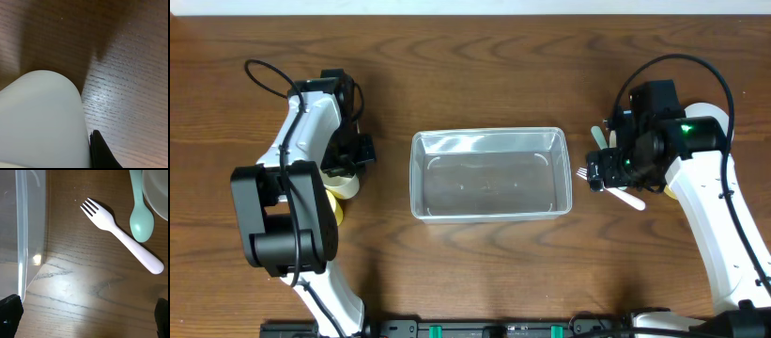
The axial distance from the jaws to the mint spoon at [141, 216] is 0.143 meters.
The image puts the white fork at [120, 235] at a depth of 0.226 meters.
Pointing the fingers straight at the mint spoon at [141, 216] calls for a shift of 0.077 meters right and 0.030 meters up.
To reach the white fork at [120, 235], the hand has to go right.
